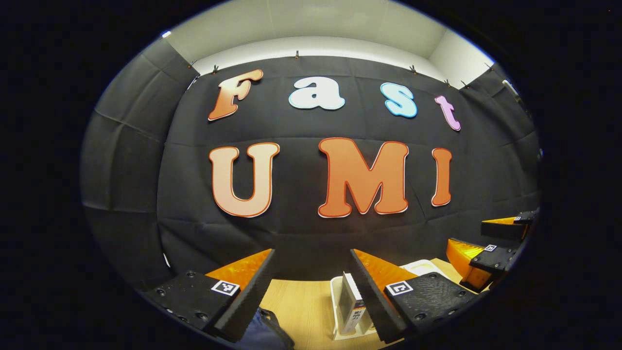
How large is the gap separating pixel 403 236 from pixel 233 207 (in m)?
0.692

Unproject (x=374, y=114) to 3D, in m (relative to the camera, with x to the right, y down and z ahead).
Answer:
(0.235, -0.262, 0.497)

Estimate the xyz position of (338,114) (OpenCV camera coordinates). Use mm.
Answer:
(98, -254, 505)

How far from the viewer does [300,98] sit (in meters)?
0.517

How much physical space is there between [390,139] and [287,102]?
0.410 metres

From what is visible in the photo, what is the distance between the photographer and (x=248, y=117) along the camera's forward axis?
0.527 meters

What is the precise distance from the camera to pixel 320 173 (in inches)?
19.82

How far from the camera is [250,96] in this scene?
0.534m

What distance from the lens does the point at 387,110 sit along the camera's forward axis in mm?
495

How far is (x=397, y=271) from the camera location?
79 millimetres

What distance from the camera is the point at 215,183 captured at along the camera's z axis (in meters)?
0.530

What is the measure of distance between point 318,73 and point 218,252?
3.298 feet

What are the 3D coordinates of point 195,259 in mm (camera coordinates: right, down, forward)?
(-571, 463, 498)

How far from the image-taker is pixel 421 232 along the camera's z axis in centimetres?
51.1

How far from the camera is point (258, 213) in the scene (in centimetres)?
51.5

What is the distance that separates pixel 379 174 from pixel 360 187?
0.273 ft

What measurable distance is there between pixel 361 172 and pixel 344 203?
13.0cm

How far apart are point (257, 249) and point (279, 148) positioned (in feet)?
1.504
